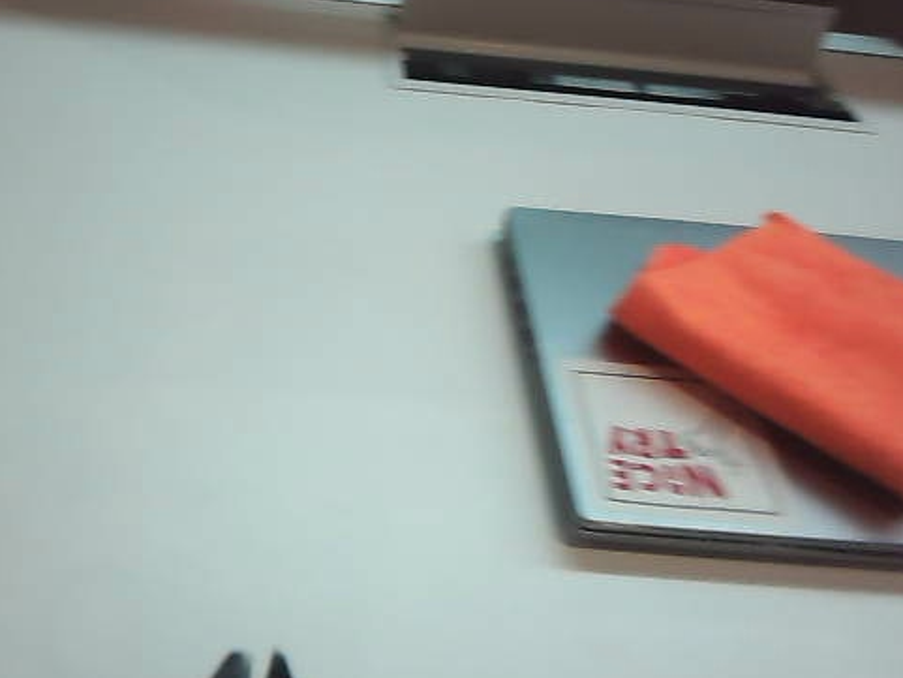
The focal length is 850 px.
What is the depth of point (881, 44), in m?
0.813
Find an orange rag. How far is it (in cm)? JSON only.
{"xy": [796, 325], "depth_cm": 43.1}
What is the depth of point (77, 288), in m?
0.456
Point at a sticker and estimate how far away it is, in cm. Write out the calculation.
Pixel: (671, 442)
Endpoints: (589, 432), (765, 444)
Apparent size = √((765 − 589)² + (444 − 432)²) = 176 px
Real size ≈ 8.2 cm
Distance from the camera = focal length × real size / apparent size = 850 × 8.2 / 176 = 39.6 cm
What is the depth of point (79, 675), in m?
0.306
